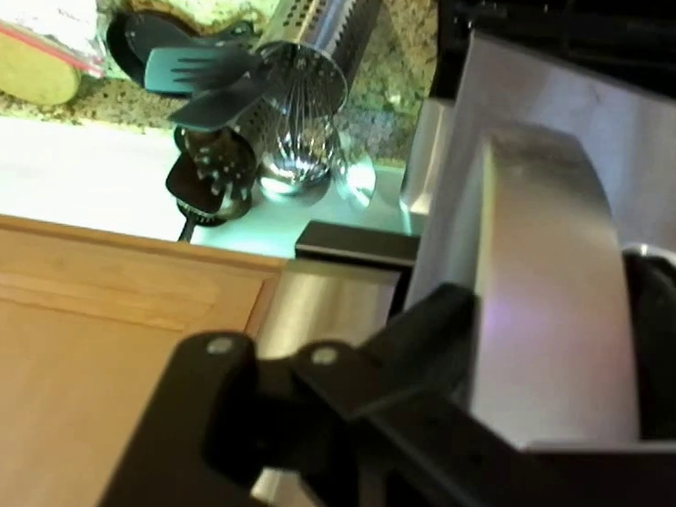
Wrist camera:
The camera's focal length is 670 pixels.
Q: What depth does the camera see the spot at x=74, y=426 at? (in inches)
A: 19.1 in
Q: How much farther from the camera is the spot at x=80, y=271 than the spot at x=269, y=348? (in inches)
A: 5.5 in
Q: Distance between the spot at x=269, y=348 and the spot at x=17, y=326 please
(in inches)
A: 9.3 in
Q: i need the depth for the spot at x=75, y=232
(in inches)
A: 22.4 in
